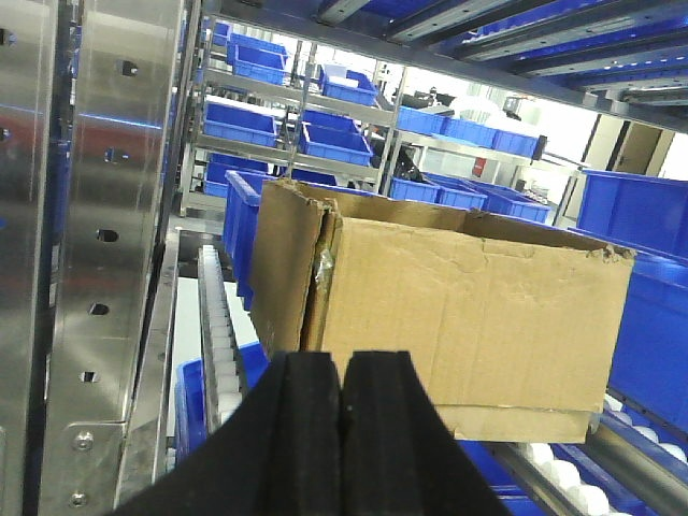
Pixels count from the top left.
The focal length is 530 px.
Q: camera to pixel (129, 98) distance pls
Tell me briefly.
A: The estimated depth of pixel (129, 98) from the camera is 298 mm.
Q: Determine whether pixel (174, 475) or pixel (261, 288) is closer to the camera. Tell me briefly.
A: Looking at pixel (174, 475) and pixel (261, 288), what sits nearer the lens is pixel (174, 475).
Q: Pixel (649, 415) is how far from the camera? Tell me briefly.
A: The camera is separated from pixel (649, 415) by 711 mm.
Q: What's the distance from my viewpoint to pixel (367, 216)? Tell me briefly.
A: In this image, the depth of pixel (367, 216) is roughly 748 mm.
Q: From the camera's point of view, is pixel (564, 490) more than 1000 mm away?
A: nope
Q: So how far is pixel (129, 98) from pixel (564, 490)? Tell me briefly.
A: Pixel (129, 98) and pixel (564, 490) are 515 mm apart.
